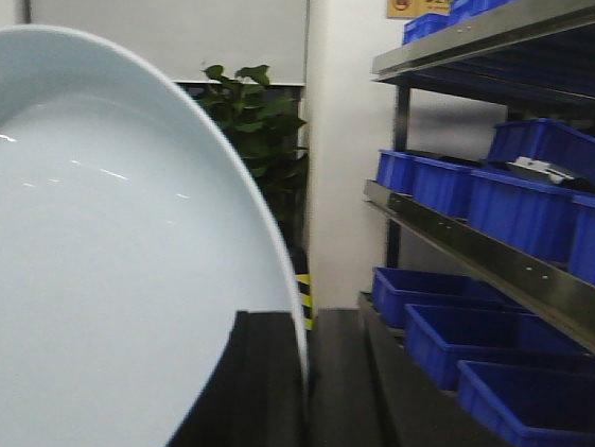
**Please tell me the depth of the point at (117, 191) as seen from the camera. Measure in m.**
0.155m

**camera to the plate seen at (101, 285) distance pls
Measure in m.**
0.156m

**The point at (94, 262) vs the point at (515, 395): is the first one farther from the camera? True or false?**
false

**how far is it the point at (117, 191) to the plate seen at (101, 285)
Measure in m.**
0.028m

